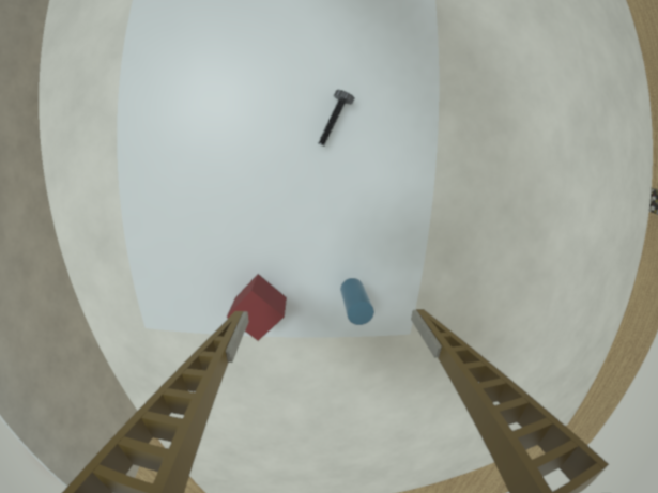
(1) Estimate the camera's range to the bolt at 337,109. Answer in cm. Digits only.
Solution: 17.6
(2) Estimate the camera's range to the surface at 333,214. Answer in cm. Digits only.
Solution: 20.7
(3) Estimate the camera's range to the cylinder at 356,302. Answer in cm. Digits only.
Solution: 18.6
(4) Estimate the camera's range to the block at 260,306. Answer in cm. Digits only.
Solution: 19.0
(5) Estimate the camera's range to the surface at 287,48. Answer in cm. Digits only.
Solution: 16.6
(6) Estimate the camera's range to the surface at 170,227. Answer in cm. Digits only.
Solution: 19.8
